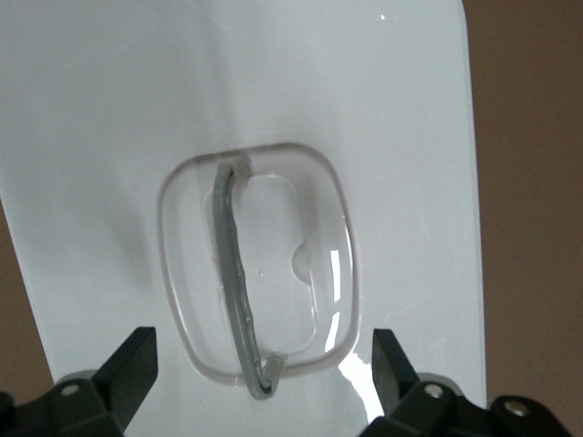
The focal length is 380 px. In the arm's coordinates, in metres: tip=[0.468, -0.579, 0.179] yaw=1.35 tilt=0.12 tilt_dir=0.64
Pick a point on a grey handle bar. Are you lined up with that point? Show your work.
Grey handle bar: pixel (238, 281)
Where the gripper would land: (262, 316)
Gap right in the image ≈ -0.012 m
Gap up in the image ≈ 0.021 m
Image right, in the arm's axes = (cos(yaw), sin(yaw)) = (cos(1.35), sin(1.35)) = (0.219, 0.976)
Image up, in the arm's axes = (-sin(yaw), cos(yaw)) = (-0.976, 0.219)
Move = gap right · image right + gap up · image up = -0.012 · (0.219, 0.976) + 0.021 · (-0.976, 0.219) = (-0.023, -0.007) m
Goal = tip + move = (0.468, -0.579) + (-0.023, -0.007) = (0.445, -0.586) m
Distance to move = √((-0.023)² + (-0.007)²) = 0.024 m
Lined up (within 0.02 m)? 0.024 ≥ 0.02, so no
